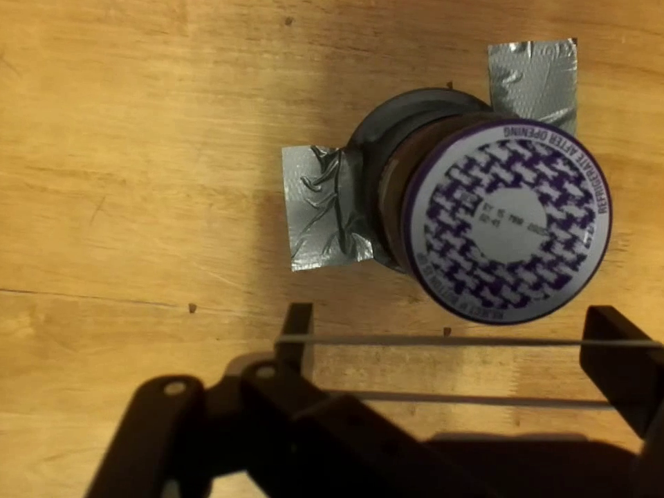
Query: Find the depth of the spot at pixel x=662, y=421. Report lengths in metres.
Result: 0.089 m.
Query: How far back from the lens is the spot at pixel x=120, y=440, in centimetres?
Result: 9.3 cm.
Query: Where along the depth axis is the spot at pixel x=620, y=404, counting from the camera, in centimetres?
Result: 13.4 cm.
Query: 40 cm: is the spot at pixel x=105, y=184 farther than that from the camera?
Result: No.
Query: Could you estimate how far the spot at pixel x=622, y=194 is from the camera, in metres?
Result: 0.288 m.
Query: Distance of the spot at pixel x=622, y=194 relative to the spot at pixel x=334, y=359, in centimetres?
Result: 19.6 cm.
